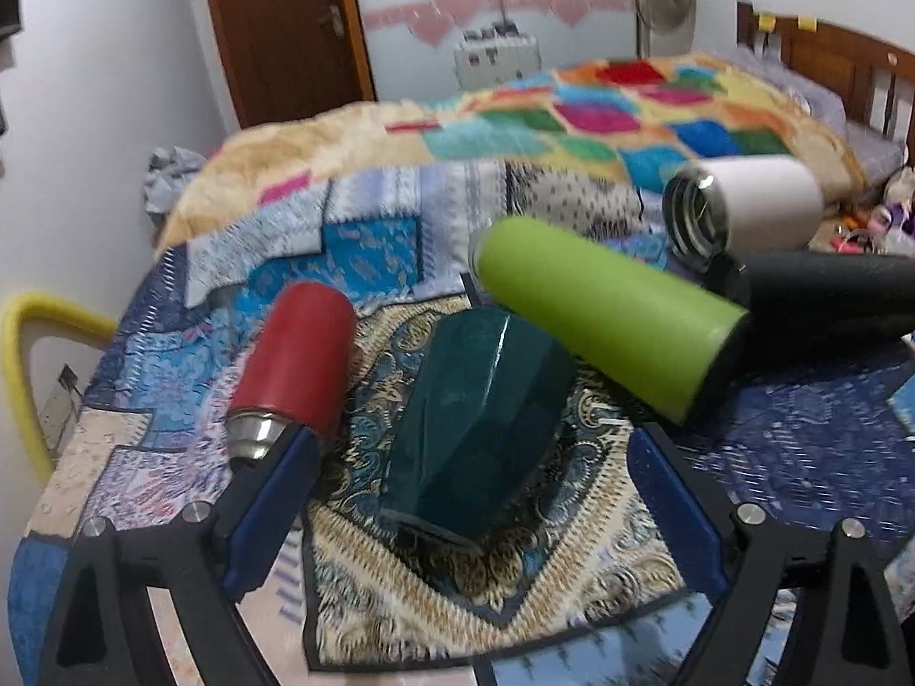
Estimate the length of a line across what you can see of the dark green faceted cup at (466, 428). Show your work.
Actual size ≈ 5.9 cm
Opposite edges: (405, 403), (544, 460)
Apparent size = √((544 - 405)² + (460 - 403)²) = 150 px
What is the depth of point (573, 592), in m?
0.13
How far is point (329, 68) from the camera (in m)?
2.12
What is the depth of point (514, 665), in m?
0.11
